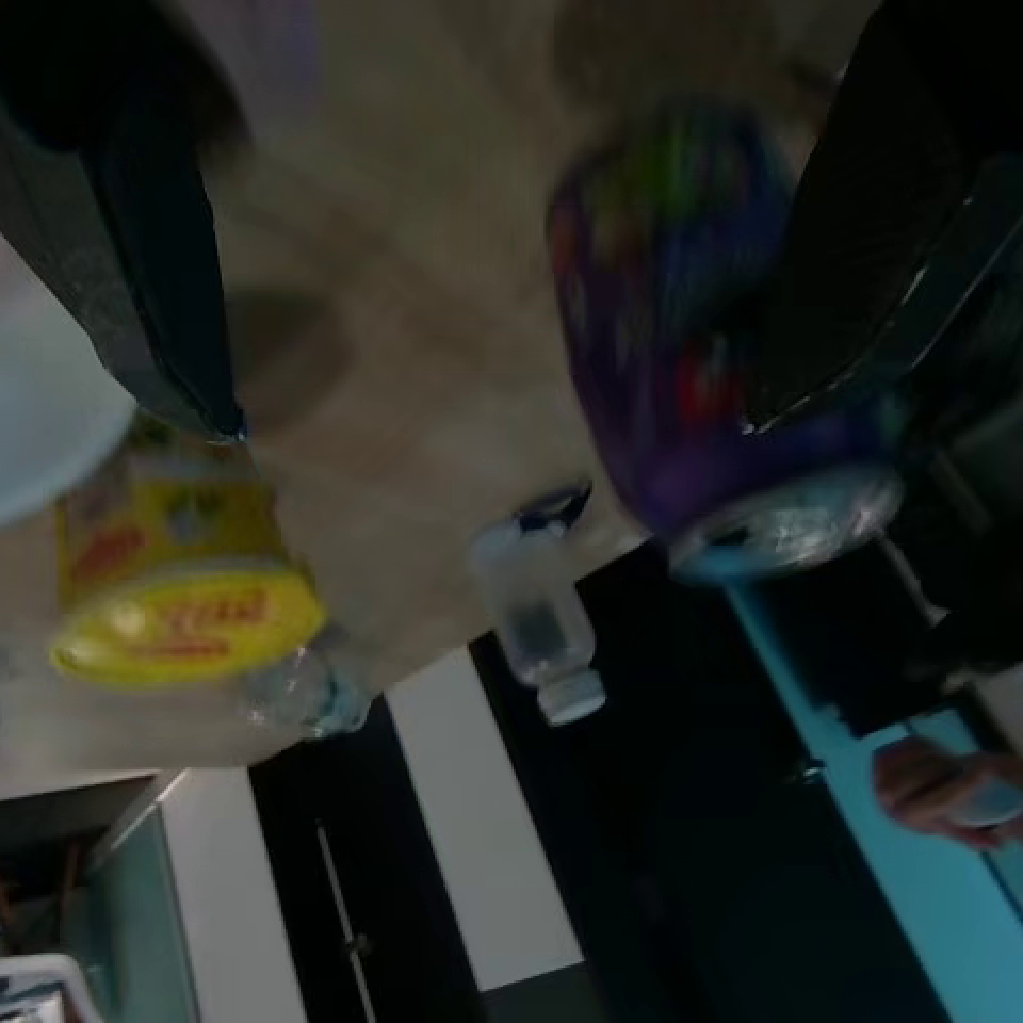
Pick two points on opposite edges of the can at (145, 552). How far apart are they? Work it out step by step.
True size ≈ 8.1 cm
Endpoints: (58, 548), (295, 559)
Size in pixels = √((295 - 58)² + (559 - 548)²) = 237 px
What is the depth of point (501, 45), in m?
0.257
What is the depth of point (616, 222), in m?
0.216
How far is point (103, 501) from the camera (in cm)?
28.2
